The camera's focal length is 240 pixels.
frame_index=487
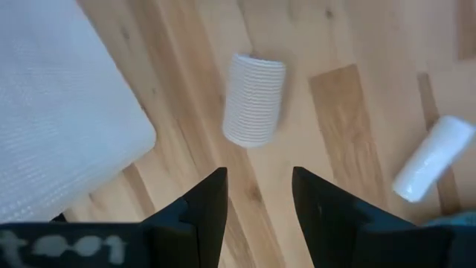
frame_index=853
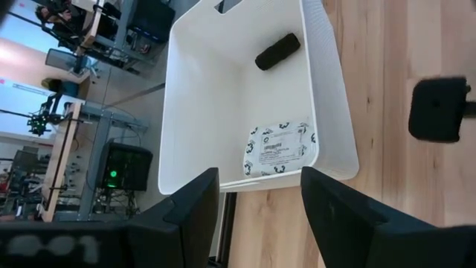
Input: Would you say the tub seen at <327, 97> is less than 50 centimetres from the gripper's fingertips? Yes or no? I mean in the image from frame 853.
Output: Yes.
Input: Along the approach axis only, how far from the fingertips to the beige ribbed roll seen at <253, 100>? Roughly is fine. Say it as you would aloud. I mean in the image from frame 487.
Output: Twelve centimetres.
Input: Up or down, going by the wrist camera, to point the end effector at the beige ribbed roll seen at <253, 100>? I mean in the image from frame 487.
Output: Up.
